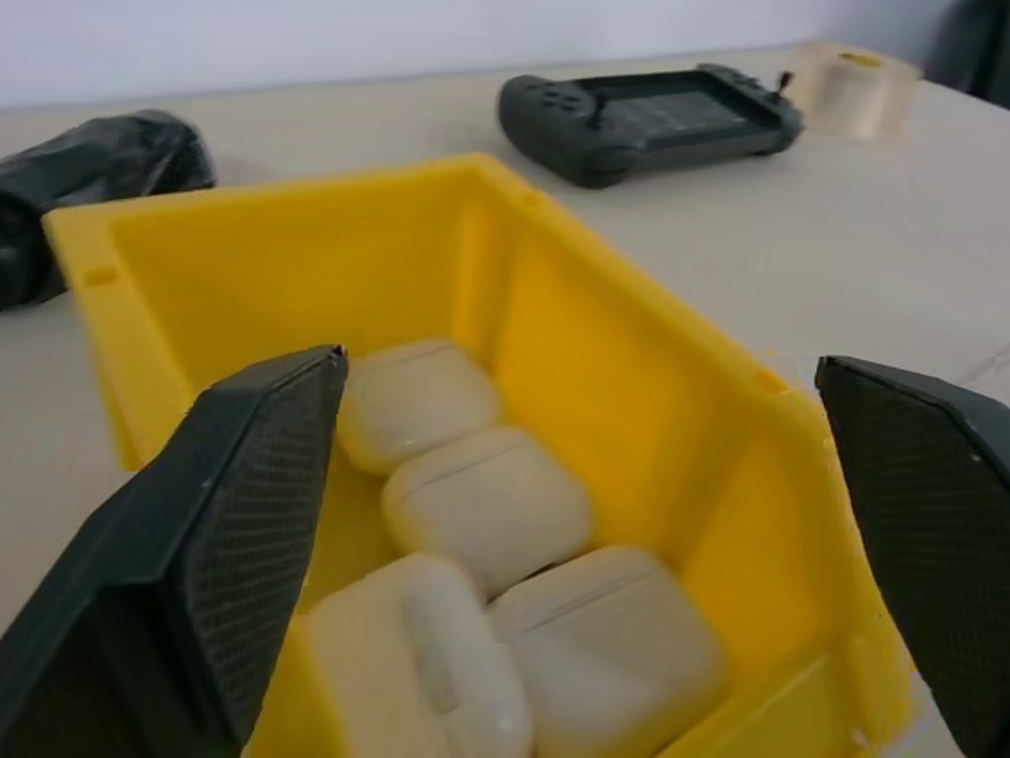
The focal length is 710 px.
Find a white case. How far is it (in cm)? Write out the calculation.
Pixel: (487, 502)
Edges: (407, 551), (565, 470)
Size in pixels = √((565 − 407)² + (551 − 470)²) = 178 px
True size ≈ 5.5 cm
Distance = focal length × true size / size in pixels = 710 × 5.5 / 178 = 21.9 cm
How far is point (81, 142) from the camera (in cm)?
30.6
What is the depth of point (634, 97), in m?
0.534
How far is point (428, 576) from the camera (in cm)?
18.2
